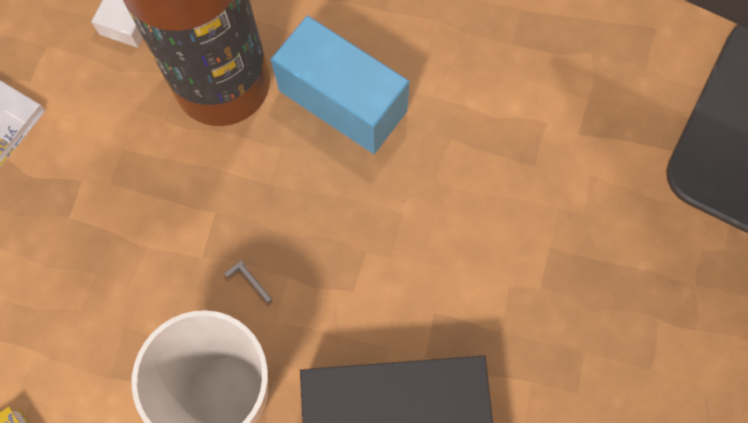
<question>depth from camera for the cup at column 200, row 372
Measure in millimeters.</question>
<answer>614</answer>
<question>depth from camera for the surface at column 574, row 333
Measure in millimeters.</question>
<answer>624</answer>
<question>depth from camera for the block at column 340, row 84
Measure in millimeters.</question>
<answer>621</answer>
<question>depth from camera for the surface at column 7, row 118
Measure in millimeters.</question>
<answer>664</answer>
<question>depth from camera for the surface at column 139, row 329
Measure in millimeters.</question>
<answer>627</answer>
<question>depth from camera for the surface at column 16, row 411
Measure in millimeters.</question>
<answer>604</answer>
